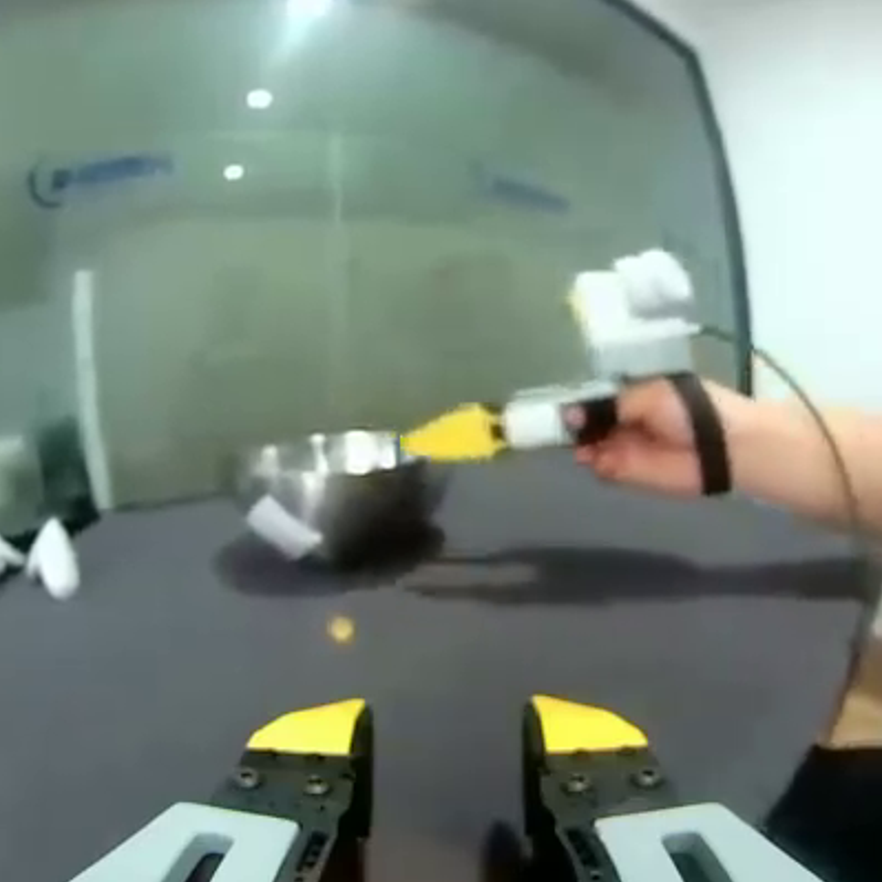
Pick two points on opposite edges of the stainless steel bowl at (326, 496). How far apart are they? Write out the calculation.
Physical size ≈ 16.4 cm
Opposite edges: (235, 497), (443, 497)
Apparent size = 443 - 235 = 208 px
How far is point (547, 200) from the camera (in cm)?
84.5
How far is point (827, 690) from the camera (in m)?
0.162
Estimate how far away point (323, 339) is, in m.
0.713
